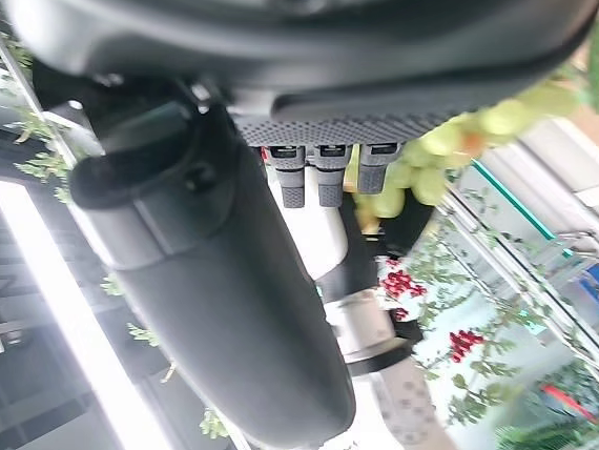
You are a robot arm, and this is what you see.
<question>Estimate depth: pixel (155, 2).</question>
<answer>4.2 cm</answer>
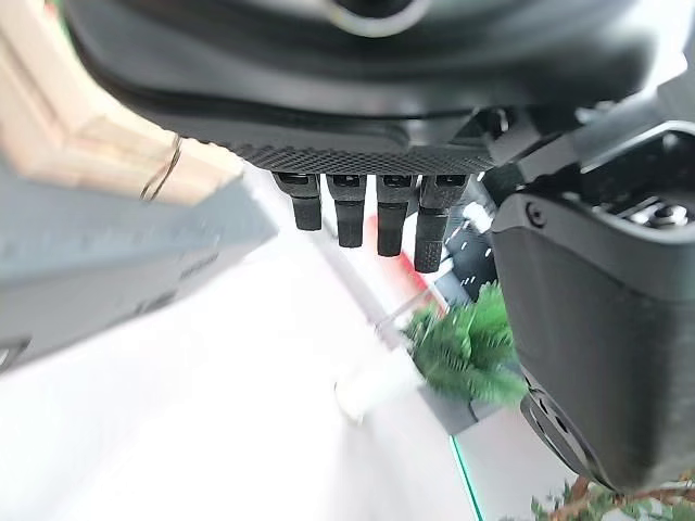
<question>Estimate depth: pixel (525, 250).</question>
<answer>7.1 cm</answer>
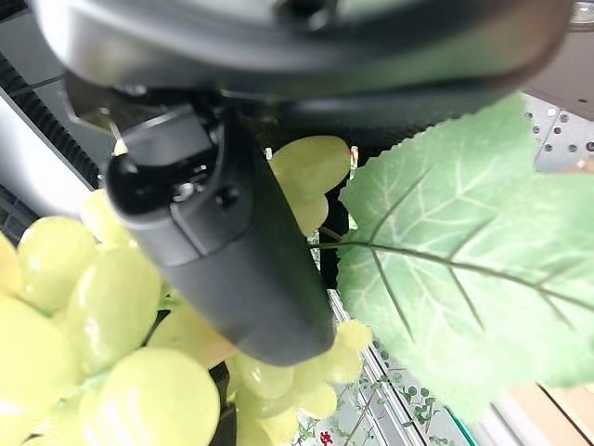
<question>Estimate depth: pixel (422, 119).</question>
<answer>6.1 cm</answer>
